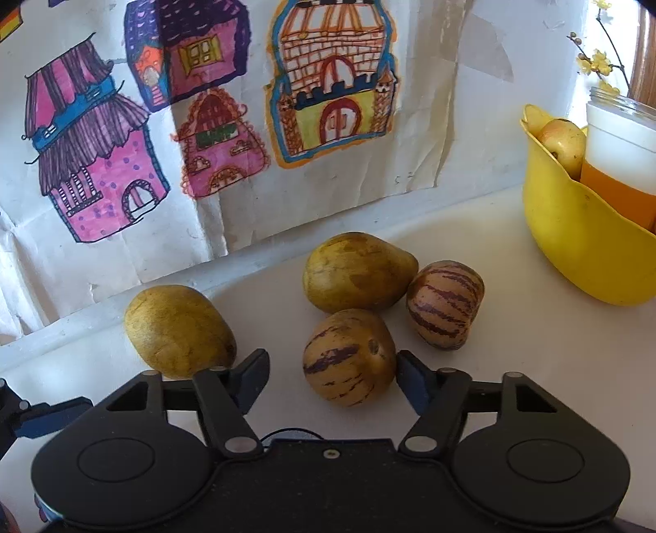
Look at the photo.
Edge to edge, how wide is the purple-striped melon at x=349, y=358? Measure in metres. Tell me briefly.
Measured across, the purple-striped melon at x=349, y=358 comes to 0.05 metres.
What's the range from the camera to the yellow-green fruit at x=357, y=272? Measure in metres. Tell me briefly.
The distance from the camera to the yellow-green fruit at x=357, y=272 is 0.16 metres.
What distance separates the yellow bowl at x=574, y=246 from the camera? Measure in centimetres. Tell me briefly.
The z-distance from the camera to the yellow bowl at x=574, y=246 is 17 centimetres.
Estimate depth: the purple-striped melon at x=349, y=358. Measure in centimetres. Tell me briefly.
In this image, the depth of the purple-striped melon at x=349, y=358 is roughly 13 centimetres.
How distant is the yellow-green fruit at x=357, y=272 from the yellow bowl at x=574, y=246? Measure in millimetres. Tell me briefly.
The yellow bowl at x=574, y=246 and the yellow-green fruit at x=357, y=272 are 166 millimetres apart.
